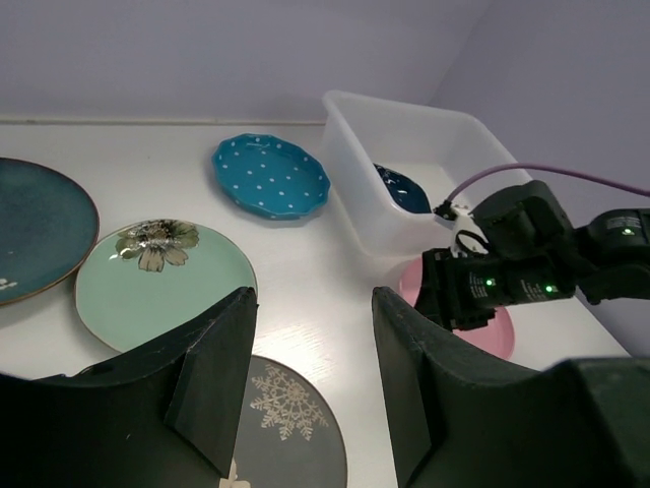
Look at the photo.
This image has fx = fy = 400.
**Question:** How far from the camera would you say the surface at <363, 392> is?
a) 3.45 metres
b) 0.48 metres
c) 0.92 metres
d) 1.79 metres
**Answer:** b

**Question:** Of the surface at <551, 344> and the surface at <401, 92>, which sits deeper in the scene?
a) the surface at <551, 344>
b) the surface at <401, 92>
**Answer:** b

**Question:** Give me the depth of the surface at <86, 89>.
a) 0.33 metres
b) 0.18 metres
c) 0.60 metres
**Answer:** c

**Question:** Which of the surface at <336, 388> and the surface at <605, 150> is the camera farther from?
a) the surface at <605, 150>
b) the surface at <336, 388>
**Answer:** a

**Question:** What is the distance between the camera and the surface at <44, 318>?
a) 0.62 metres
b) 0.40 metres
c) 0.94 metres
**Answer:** b

